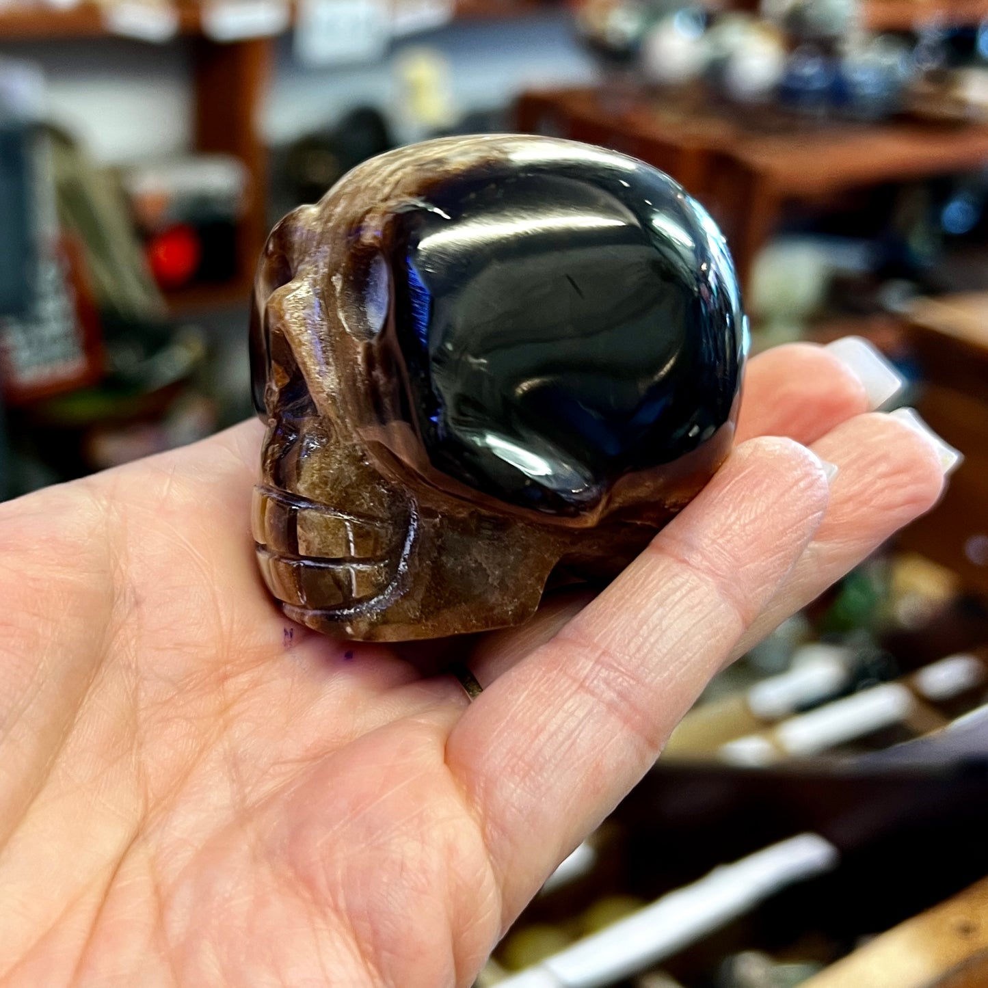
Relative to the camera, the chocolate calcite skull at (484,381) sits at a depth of 17.9 cm.
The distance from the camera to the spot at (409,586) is 19.6 cm.
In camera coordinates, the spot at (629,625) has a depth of 18.2 cm.
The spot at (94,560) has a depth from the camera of 19.8 cm.
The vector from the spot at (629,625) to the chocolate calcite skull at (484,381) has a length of 3.3 cm.
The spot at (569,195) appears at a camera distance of 18.2 cm.
